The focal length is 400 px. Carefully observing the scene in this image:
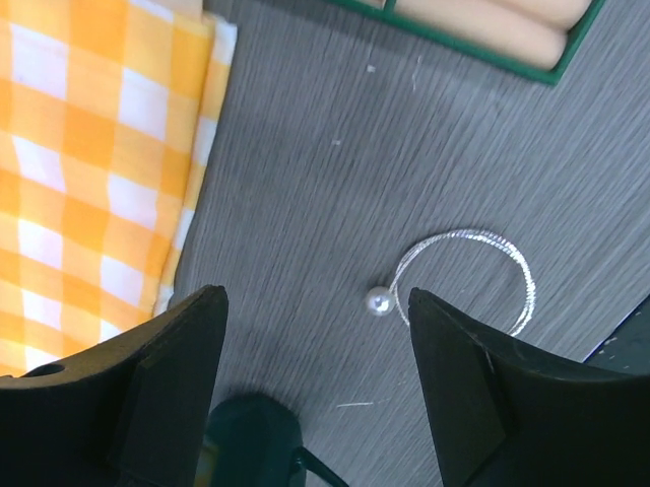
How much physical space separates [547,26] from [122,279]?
23.3 cm

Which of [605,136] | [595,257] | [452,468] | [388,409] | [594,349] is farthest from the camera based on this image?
[388,409]

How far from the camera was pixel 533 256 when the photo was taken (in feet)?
0.65

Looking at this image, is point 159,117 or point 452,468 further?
point 159,117

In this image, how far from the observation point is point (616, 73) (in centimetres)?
15.8

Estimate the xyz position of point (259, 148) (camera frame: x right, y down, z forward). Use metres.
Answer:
(-0.032, -0.046, 0.190)

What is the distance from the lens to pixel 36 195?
0.21m

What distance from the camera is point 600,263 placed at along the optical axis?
19.4 centimetres

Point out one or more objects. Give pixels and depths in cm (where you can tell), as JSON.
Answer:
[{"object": "bangle", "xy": [472, 233]}, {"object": "cloth", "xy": [91, 162], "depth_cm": 19.7}, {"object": "desk", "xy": [305, 152], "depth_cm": 18.8}]

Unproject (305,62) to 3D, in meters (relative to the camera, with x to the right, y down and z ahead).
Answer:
(-0.009, -0.079, 0.171)

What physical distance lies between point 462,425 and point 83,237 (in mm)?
213

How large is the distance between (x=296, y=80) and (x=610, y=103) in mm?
132

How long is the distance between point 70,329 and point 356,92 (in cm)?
22.8

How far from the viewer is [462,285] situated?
0.687 feet

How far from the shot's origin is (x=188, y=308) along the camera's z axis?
11.4 cm

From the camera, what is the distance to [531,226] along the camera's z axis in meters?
0.19

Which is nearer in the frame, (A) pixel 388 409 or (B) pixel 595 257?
(B) pixel 595 257

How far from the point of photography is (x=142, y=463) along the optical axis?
0.08m
